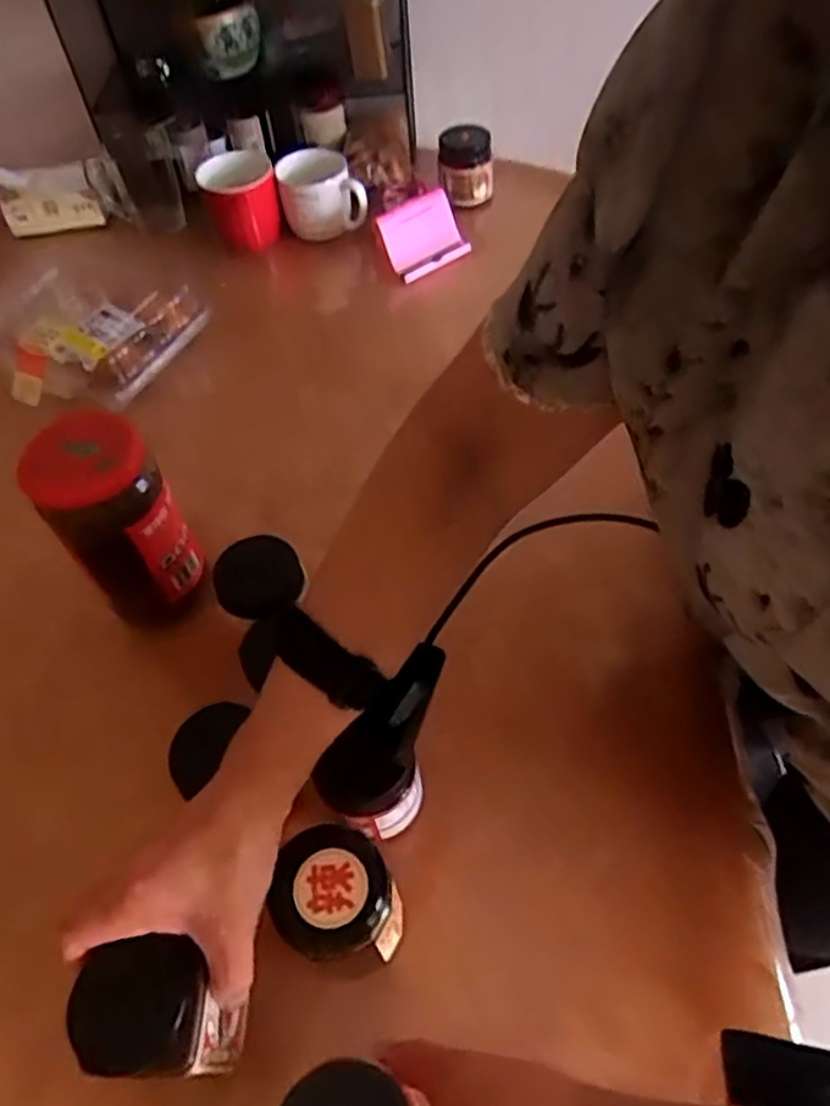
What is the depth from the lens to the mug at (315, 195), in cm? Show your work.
Edges: (321, 148), (321, 242)
True size across the line of sight ~ 12.0 cm
Size in pixels = 242 - 148 = 94 px
Focal length ~ 760 px
Distance from the camera = focal length * true size / size in pixels = 760 * 12.0 / 94 = 97.0 cm
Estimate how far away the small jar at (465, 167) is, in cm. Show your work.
Edges: (462, 123), (468, 210)
True size across the line of sight ~ 11.0 cm
Size in pixels = sqrt((468 - 462)**2 + (210 - 123)**2) = 87 px
Distance from the camera = focal length * true size / size in pixels = 760 * 11.0 / 87 = 96.1 cm
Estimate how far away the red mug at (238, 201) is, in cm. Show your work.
Edges: (244, 149), (245, 251)
True size across the line of sight ~ 12.7 cm
Size in pixels = sqrt((245 - 244)**2 + (251 - 149)**2) = 102 px
Distance from the camera = focal length * true size / size in pixels = 760 * 12.7 / 102 = 94.6 cm
